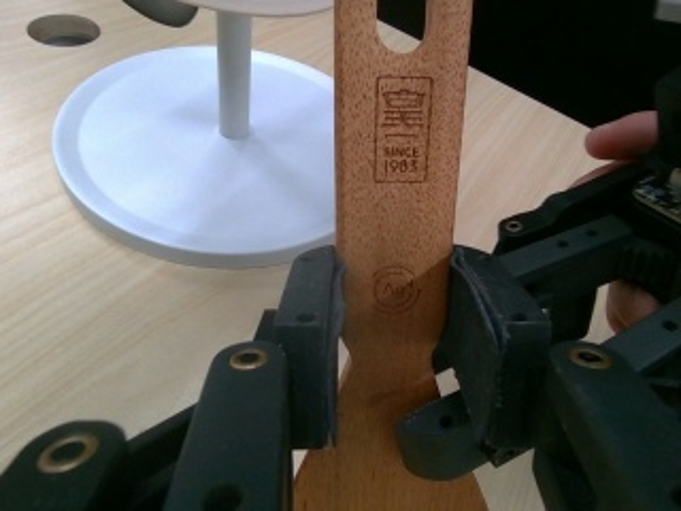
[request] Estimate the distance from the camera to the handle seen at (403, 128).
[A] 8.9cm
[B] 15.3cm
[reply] A
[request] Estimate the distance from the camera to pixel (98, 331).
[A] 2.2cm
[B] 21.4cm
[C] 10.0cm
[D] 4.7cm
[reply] B
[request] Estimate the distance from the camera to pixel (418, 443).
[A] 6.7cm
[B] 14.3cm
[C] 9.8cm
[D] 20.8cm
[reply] C
